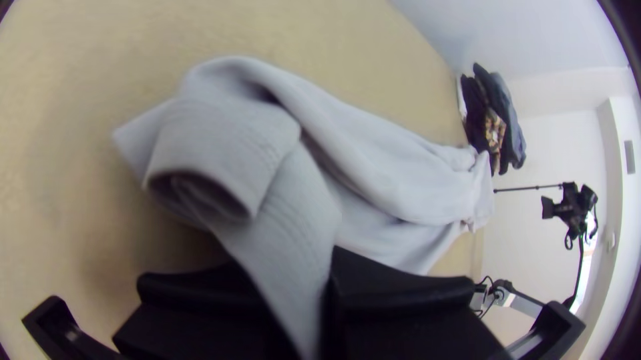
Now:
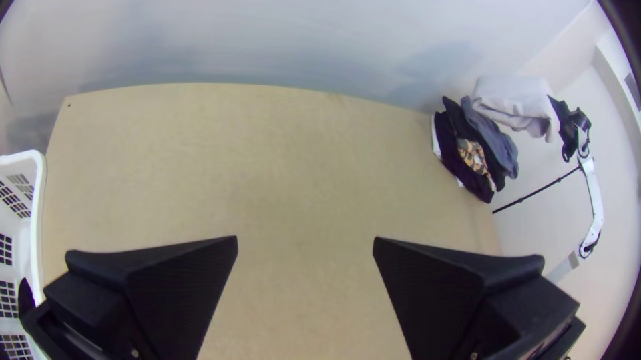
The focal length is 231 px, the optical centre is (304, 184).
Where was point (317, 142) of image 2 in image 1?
[381, 40]
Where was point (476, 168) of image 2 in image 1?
[491, 144]
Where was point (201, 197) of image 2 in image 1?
[206, 37]
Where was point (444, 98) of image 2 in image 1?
[476, 64]
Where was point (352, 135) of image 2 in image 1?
[408, 53]
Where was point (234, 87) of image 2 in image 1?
out of view
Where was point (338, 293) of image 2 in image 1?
hidden
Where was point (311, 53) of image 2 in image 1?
out of view
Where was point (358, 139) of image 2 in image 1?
[413, 60]
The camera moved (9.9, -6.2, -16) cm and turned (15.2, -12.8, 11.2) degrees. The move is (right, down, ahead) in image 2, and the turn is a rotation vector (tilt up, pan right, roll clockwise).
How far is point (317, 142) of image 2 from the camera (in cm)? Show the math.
In image 1: (381, 40)
Lens distortion: too large to triangulate
Depth ≈ 41.9 cm
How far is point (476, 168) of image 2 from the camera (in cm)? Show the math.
In image 1: (491, 144)
Lens distortion: too large to triangulate
Depth ≈ 55.7 cm
